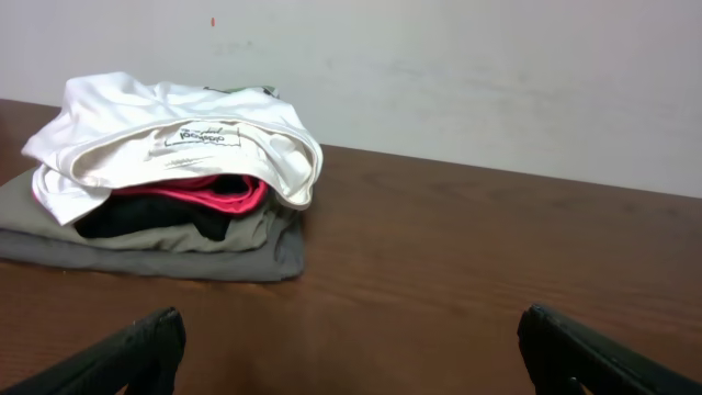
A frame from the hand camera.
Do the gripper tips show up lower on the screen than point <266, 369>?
no
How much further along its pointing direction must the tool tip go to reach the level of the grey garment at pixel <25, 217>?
18.1 centimeters
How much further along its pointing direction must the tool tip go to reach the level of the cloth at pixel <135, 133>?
19.7 centimeters
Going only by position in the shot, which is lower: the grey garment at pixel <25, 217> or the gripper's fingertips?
the gripper's fingertips
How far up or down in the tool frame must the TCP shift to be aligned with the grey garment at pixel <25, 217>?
down by 7.0 centimeters
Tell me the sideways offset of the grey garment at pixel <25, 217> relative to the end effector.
left by 26.9 centimeters
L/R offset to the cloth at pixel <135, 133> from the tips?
left by 16.9 centimeters
